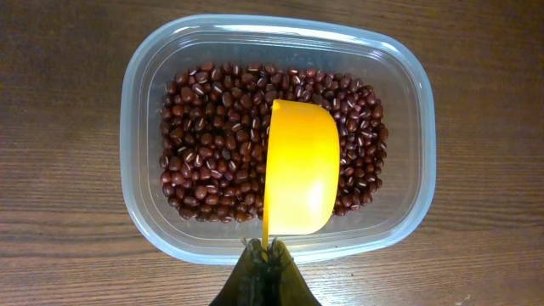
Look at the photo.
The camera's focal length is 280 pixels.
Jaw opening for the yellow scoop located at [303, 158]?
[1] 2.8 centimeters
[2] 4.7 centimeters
[1] 2.8 centimeters
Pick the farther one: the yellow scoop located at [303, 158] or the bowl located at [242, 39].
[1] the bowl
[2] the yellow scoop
[1] the bowl
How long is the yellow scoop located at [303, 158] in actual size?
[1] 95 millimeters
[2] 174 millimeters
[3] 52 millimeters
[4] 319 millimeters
[3] 52 millimeters
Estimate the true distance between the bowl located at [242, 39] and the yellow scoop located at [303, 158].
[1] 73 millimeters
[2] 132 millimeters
[1] 73 millimeters
